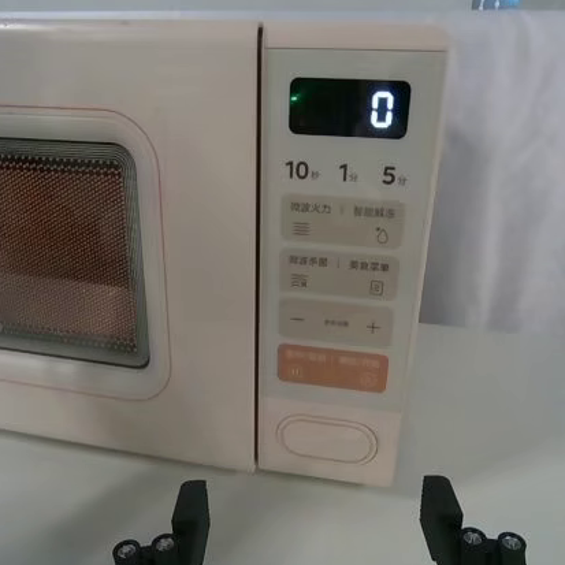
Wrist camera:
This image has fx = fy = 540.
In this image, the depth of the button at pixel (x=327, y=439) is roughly 30.4 centimetres.
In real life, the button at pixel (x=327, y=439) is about 5.7 centimetres long.
